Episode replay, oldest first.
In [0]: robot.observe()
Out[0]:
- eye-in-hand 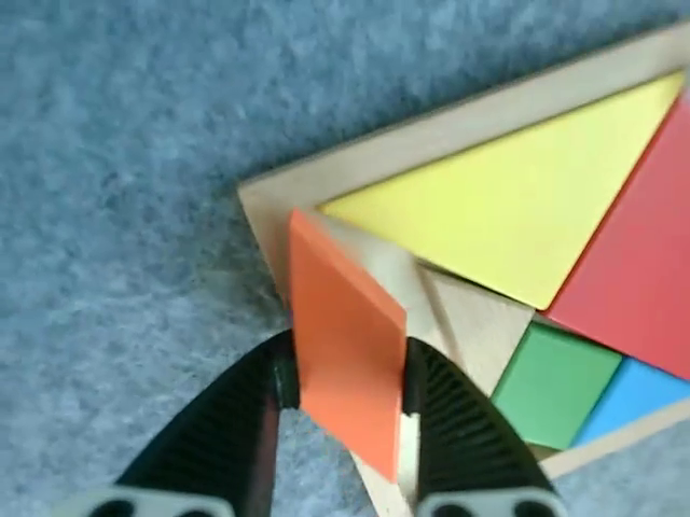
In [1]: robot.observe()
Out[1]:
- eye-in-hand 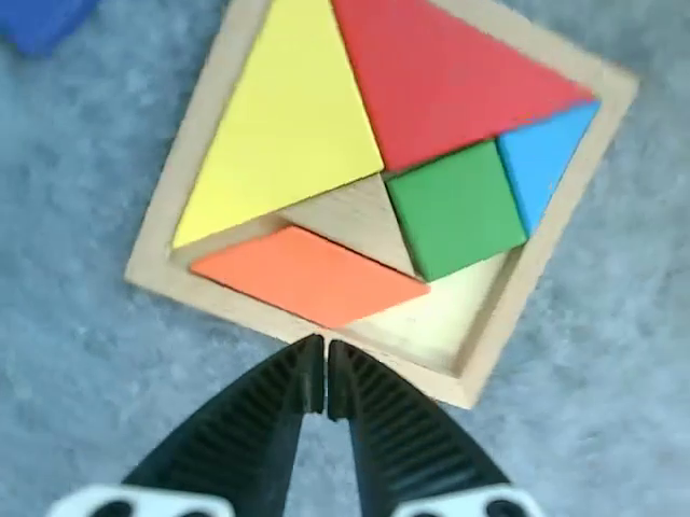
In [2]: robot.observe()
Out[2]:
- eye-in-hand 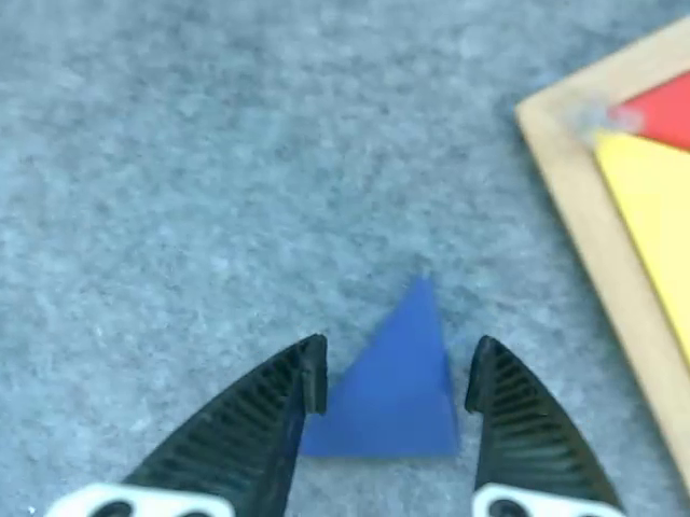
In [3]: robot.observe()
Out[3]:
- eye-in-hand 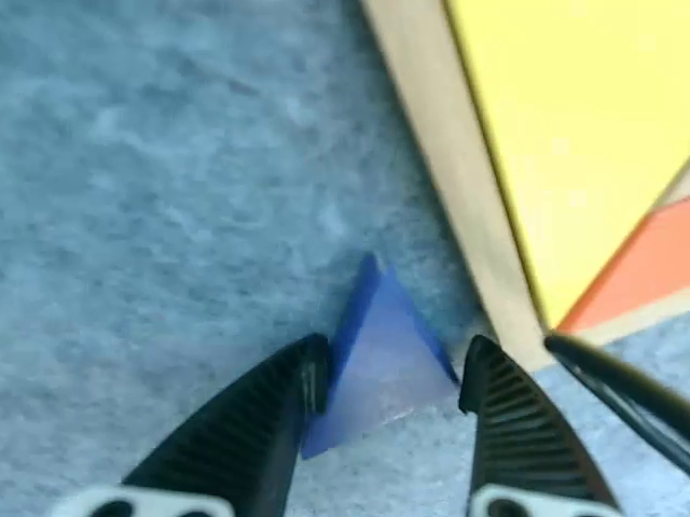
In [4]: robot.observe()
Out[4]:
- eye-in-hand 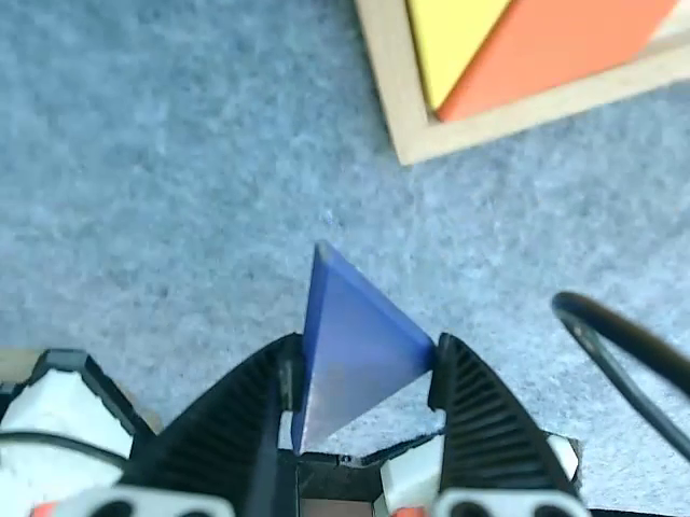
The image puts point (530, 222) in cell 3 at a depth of 4 inches.
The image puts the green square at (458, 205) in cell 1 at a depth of 6 inches.
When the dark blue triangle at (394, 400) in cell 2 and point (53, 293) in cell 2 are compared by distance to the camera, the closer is the dark blue triangle at (394, 400) in cell 2.
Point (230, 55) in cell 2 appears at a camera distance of 5 inches.
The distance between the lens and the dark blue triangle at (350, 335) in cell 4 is 4 inches.
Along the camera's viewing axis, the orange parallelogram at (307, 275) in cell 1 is 6 inches out.
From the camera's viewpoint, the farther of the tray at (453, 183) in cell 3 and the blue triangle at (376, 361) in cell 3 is the blue triangle.
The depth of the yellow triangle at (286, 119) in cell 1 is 6 inches.
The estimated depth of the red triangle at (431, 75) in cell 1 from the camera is 6 inches.
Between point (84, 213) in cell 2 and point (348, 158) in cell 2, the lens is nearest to point (348, 158) in cell 2.
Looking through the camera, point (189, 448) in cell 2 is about 3 inches away.
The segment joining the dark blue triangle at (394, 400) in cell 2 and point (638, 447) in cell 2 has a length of 2 inches.
